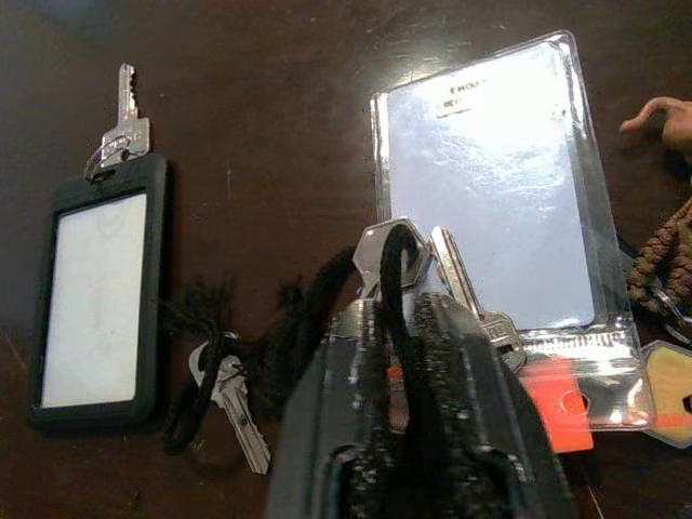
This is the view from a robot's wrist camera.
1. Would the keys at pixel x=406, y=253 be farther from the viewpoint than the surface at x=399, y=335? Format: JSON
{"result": true}
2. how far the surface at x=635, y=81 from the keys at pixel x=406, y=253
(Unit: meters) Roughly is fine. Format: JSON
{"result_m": 0.08}
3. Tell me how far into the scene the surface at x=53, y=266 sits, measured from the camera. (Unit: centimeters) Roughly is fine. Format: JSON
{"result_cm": 19}
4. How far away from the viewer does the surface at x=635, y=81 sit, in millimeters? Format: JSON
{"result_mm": 118}
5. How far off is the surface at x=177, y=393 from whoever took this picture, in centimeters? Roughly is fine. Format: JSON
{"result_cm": 15}
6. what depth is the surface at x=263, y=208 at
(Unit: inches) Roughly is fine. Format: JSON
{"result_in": 6}
